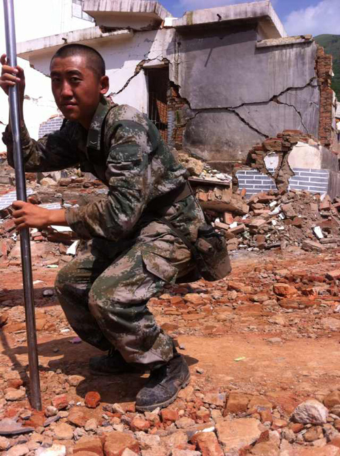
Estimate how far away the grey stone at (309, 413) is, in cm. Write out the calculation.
Opposite edges: (291, 414), (328, 414)
Physical size ≈ 15.7 cm
Apparent size = 328 - 291 = 37 px
Focal length ≈ 420 px
Depth = focal length · physical size / apparent size = 420 · 15.7 / 37 = 178.2 cm
